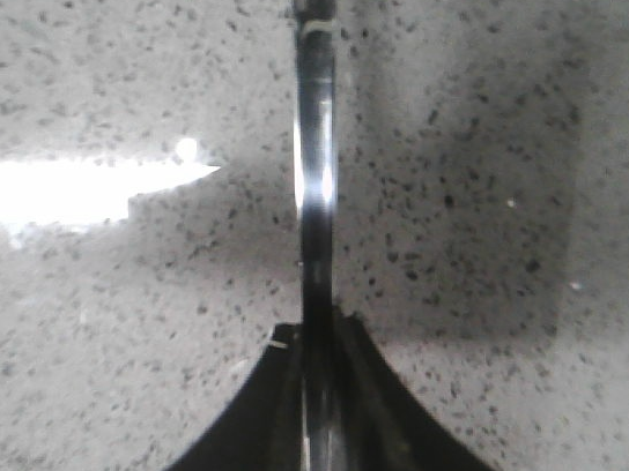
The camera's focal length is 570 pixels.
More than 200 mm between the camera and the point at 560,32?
no
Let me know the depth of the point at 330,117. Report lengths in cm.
~10.1 cm
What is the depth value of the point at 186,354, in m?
~0.150 m
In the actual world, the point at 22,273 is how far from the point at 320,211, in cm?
~8.2 cm
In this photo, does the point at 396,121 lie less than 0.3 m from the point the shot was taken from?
yes
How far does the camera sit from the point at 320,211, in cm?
~10.9 cm
